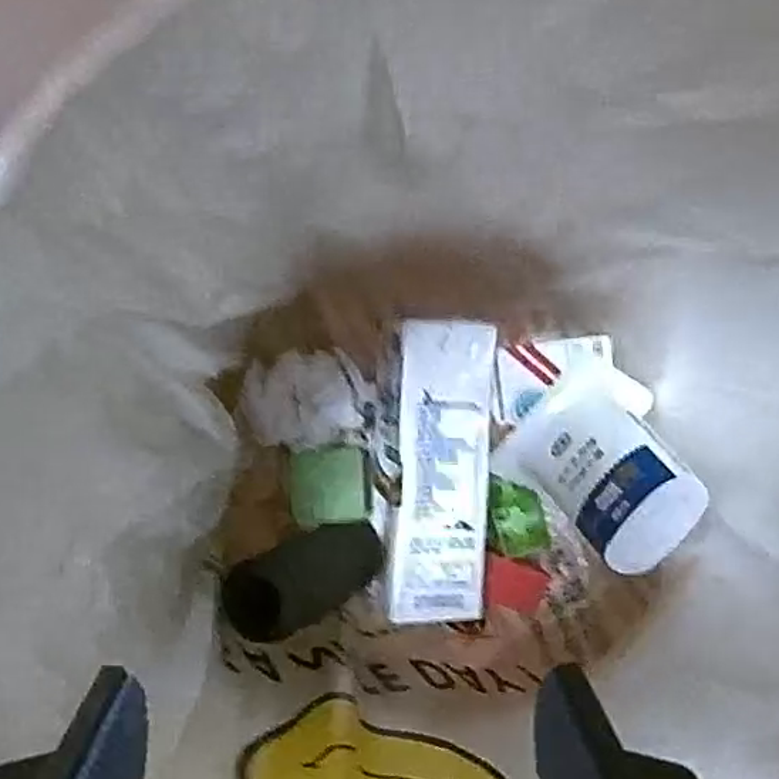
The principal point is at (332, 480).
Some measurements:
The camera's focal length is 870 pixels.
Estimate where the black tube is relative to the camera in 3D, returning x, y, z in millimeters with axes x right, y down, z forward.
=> -16, 39, 320
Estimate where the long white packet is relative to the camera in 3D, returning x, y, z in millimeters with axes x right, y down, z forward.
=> 36, 1, 341
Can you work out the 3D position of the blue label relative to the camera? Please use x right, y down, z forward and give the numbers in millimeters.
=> 102, 8, 305
